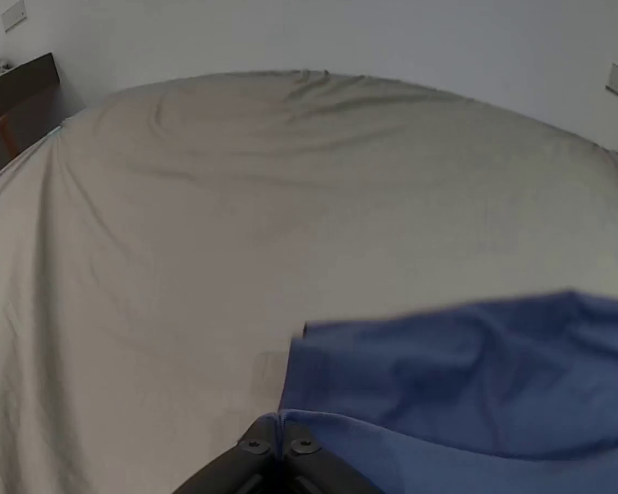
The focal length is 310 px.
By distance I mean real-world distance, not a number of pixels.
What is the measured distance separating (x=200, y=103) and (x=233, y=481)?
73.2 cm

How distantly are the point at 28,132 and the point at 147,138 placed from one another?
0.961 meters

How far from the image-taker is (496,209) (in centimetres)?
35.6

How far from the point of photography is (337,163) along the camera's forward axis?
41.4 cm

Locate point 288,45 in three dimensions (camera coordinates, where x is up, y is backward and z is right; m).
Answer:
(0.584, -0.782, -0.048)

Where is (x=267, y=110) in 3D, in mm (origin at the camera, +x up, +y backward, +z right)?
(269, -574, -76)

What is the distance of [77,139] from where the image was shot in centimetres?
56.3

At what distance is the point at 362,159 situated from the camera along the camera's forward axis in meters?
0.426

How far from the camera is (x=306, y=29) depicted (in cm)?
74.6

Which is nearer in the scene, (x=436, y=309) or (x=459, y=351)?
(x=459, y=351)

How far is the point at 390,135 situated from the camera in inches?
19.60

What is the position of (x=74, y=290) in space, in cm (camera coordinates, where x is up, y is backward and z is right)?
(-3.6, -24.6, -23.0)

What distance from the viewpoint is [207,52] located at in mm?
811

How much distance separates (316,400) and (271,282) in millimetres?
109

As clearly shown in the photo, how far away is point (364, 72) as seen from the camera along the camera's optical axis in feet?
2.643

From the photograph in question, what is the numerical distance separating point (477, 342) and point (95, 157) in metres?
0.636

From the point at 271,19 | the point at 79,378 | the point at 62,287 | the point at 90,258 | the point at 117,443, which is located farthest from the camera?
the point at 271,19

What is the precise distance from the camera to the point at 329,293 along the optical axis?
0.252 metres

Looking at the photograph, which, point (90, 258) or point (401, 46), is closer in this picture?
point (90, 258)

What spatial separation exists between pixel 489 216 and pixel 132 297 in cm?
40.0

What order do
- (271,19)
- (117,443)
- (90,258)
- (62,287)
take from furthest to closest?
(271,19), (90,258), (62,287), (117,443)

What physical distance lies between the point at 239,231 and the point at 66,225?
0.809ft

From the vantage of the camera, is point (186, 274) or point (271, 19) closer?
point (186, 274)
